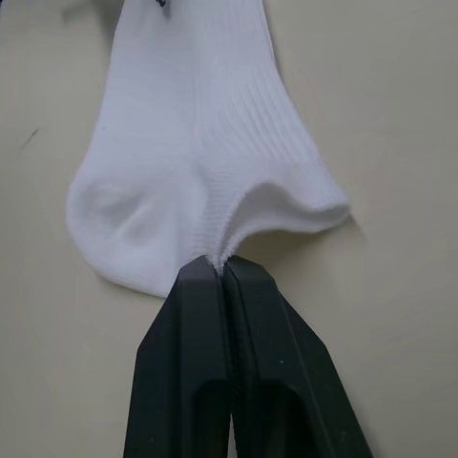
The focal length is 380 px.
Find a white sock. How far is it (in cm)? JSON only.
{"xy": [144, 200], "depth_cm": 13.6}
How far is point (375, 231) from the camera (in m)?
0.118
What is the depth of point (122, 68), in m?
0.192
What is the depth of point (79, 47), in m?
0.238
